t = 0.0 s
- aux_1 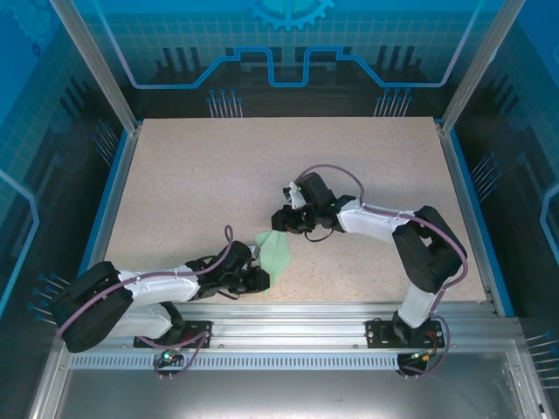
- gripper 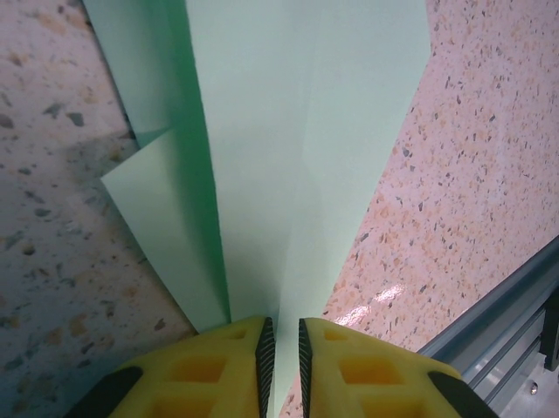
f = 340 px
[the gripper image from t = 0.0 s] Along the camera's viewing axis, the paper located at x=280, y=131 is 82 millimeters out.
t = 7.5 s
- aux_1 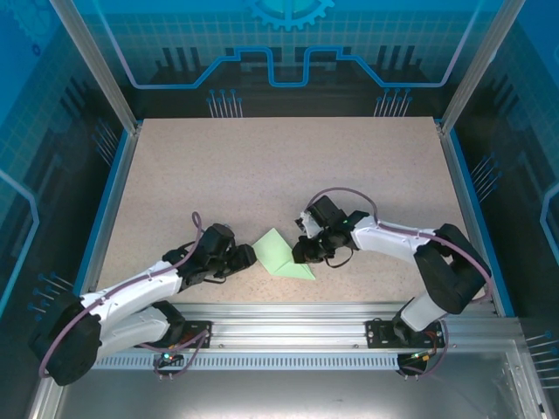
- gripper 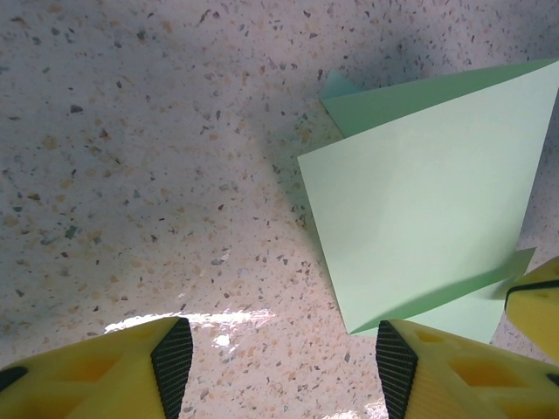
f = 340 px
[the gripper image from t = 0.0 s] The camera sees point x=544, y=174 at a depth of 213 millimeters.
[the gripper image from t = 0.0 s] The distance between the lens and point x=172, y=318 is 77 millimeters.
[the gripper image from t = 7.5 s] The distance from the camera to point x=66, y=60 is 92 millimeters.
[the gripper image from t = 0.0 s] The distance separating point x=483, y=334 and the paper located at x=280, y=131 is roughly 192 millimeters.
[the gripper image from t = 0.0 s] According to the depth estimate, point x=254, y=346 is 71 millimeters from the camera.
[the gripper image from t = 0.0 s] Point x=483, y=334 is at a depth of 200 millimeters.
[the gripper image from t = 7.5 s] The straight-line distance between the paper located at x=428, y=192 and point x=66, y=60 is 125 millimeters.
